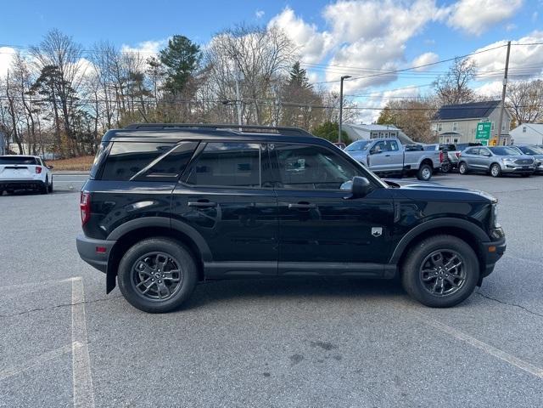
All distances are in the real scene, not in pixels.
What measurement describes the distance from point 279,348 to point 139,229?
185 centimetres

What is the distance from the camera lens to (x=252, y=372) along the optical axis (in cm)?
265

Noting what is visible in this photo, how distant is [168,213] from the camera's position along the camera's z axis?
11.4 ft

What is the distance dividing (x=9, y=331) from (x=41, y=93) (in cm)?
5348

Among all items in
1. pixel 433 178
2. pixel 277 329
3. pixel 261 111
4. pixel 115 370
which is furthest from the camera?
pixel 261 111

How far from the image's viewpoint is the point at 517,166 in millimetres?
18266

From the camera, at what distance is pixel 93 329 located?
3.28m

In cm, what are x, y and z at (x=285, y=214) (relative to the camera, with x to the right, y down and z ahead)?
(14, 11, 349)

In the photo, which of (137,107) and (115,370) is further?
(137,107)

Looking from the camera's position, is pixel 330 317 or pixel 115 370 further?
pixel 330 317

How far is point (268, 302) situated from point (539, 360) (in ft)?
8.12

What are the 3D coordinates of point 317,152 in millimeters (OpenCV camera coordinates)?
(497, -552, 3668)

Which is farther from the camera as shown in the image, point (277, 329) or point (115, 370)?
point (277, 329)

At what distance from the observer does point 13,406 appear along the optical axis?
7.51ft

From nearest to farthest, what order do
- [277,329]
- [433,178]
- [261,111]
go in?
[277,329] → [433,178] → [261,111]

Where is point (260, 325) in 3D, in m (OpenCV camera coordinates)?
(-0.10, 1.19, 3.34)

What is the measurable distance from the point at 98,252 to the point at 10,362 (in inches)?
44.7

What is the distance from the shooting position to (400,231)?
3.58 m

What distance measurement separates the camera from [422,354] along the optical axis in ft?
9.44

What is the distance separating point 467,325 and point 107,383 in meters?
3.26

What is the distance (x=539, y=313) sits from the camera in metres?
3.59

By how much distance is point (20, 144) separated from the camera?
48875 mm

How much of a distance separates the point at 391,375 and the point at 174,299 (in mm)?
2207
